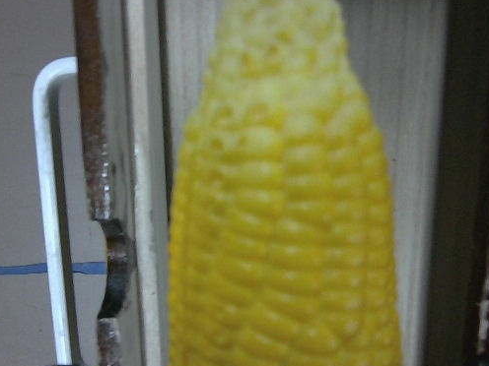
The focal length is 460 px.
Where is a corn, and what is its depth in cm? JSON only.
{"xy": [282, 298], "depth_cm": 7.8}
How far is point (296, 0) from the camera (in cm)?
8.3
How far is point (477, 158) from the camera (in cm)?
12.9
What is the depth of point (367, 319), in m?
0.084
